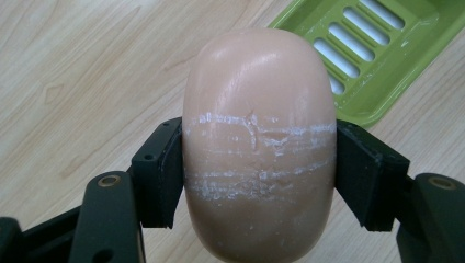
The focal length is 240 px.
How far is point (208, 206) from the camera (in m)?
0.08
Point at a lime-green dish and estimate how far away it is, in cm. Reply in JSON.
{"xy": [378, 39], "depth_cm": 18.1}
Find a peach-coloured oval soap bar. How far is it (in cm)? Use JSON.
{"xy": [259, 115], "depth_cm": 7.4}
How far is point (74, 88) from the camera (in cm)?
19.8
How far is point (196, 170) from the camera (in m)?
0.08
